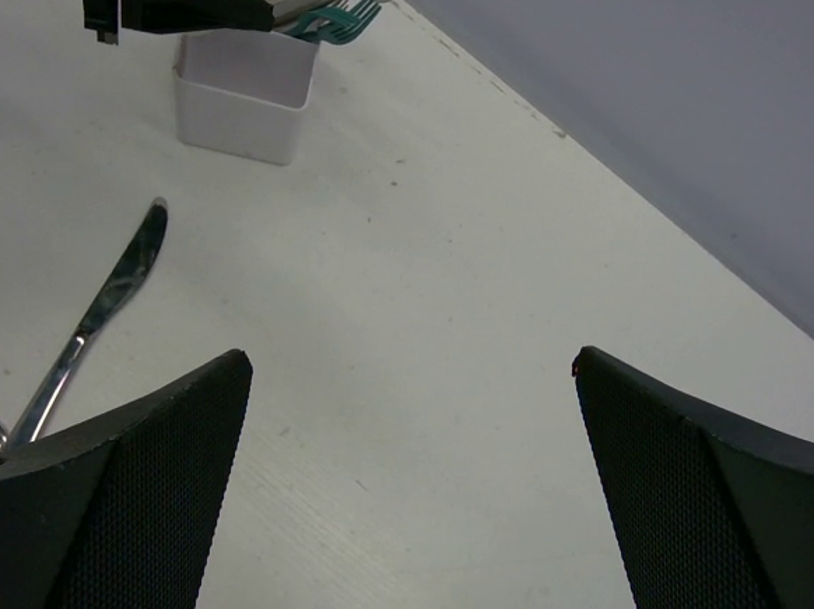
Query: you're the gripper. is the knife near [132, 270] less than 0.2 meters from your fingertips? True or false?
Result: False.
